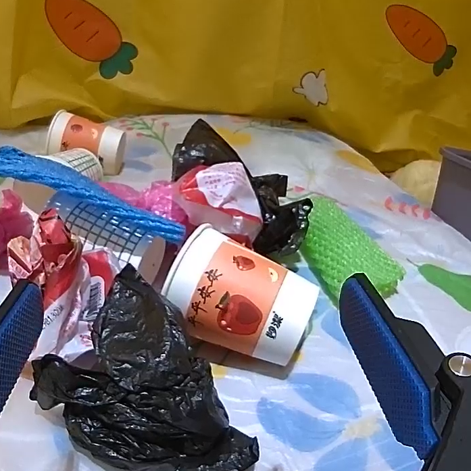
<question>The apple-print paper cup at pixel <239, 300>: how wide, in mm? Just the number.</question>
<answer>57</answer>
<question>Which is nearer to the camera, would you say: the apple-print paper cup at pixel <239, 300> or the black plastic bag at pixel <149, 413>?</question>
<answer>black plastic bag</answer>
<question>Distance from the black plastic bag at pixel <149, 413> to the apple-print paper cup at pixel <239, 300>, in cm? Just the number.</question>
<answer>8.1</answer>
